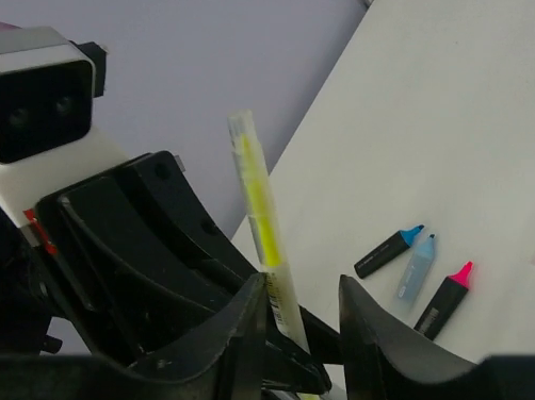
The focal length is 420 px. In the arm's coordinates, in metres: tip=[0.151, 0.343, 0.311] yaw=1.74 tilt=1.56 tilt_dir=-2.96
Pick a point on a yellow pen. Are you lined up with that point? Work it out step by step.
Yellow pen: pixel (247, 152)
Going straight down, the gripper lands at: (303, 286)
Gap right in the picture ≈ 0.016 m, ignoring height (the point only appears left of the landing spot because of the viewpoint)
Gap up in the picture ≈ 0.019 m
Picture right, in the arm's axes = (cos(yaw), sin(yaw)) = (cos(1.74), sin(1.74)) = (-0.168, 0.986)
Picture up, in the arm's axes = (-sin(yaw), cos(yaw)) = (-0.986, -0.168)
Move = gap right × picture right + gap up × picture up = 0.016 × (-0.168, 0.986) + 0.019 × (-0.986, -0.168) = (-0.021, 0.013) m
Goal = tip + move = (0.151, 0.343) + (-0.021, 0.013) = (0.130, 0.356) m
Length of the move = √((-0.021)² + 0.013²) = 0.025 m
Lined up (within 0.02 m)? 0.025 ≥ 0.02, so no
